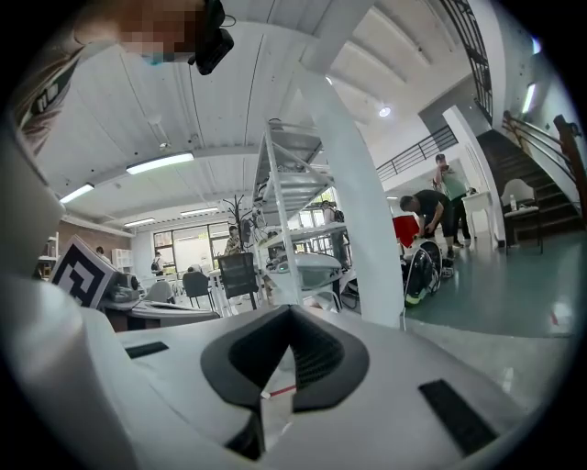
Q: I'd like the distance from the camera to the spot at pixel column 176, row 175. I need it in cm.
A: The spot at pixel column 176, row 175 sits about 220.0 centimeters away.
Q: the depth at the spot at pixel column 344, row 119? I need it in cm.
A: Estimated at 83.6 centimeters.
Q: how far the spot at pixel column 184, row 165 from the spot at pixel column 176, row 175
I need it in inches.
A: About 15.7 inches, straight-line.
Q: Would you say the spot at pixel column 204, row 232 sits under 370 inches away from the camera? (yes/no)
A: yes
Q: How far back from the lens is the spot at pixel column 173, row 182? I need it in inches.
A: Close to 92.4 inches.
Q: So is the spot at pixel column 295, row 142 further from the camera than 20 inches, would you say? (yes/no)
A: yes
